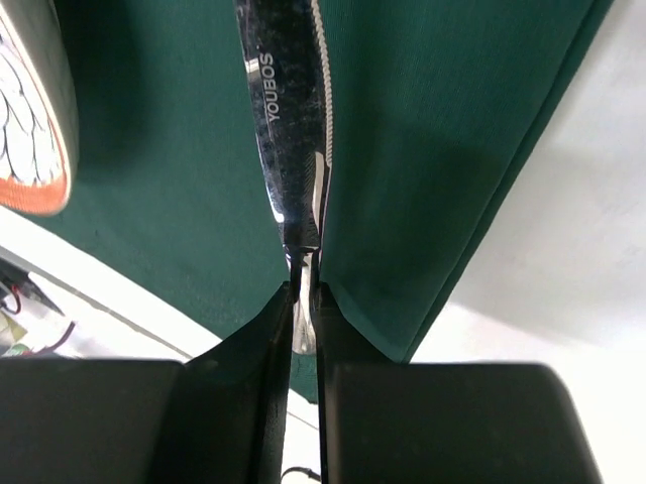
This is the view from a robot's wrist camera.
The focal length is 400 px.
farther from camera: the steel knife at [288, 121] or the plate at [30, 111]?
plate
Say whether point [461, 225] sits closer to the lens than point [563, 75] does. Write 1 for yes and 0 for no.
0
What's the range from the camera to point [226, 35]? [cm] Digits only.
11.2
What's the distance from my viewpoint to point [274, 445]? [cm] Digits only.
7.8
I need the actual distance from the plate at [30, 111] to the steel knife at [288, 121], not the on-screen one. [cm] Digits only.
15.8
